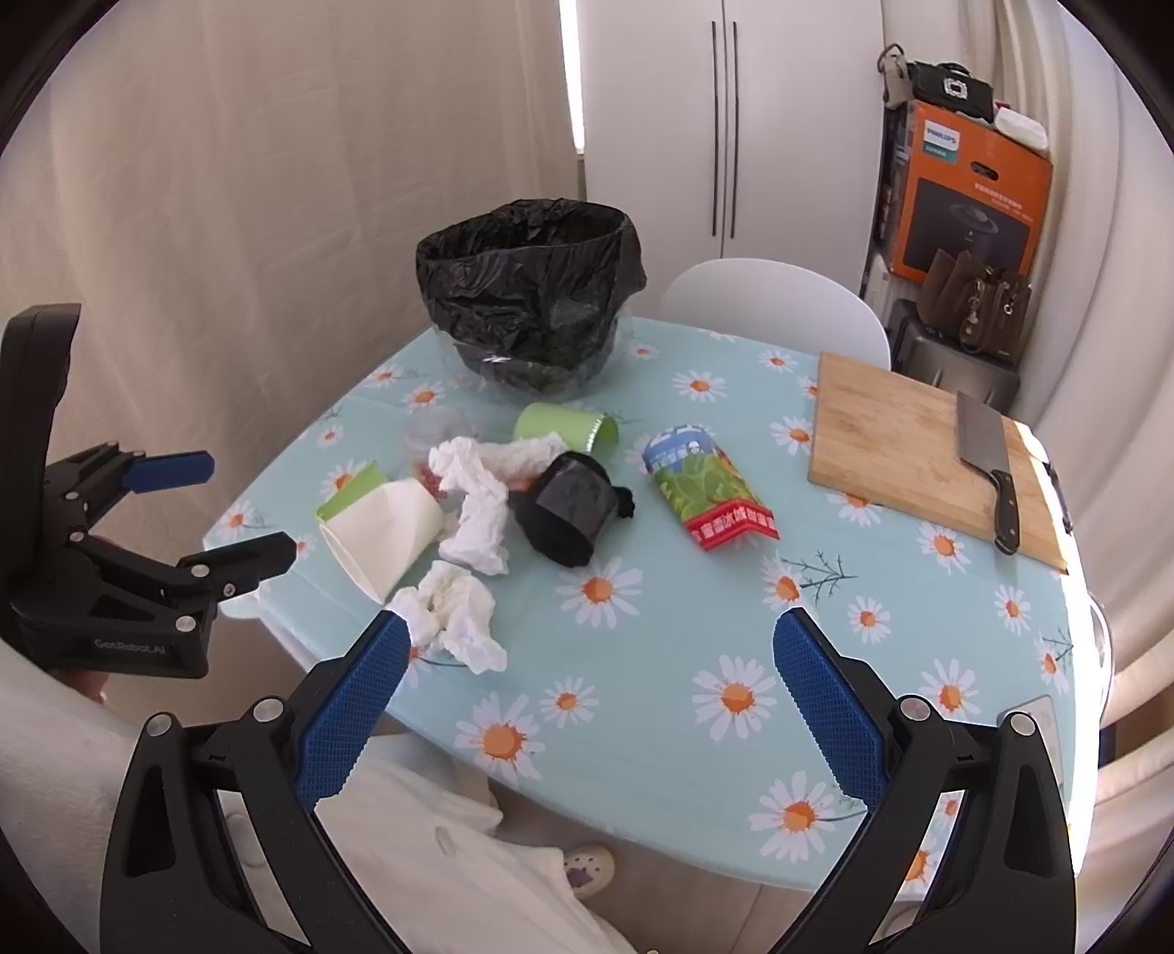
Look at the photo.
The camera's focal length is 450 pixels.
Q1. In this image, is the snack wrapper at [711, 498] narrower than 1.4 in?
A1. no

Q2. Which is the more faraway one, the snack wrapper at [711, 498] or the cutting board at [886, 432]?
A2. My answer is the cutting board.

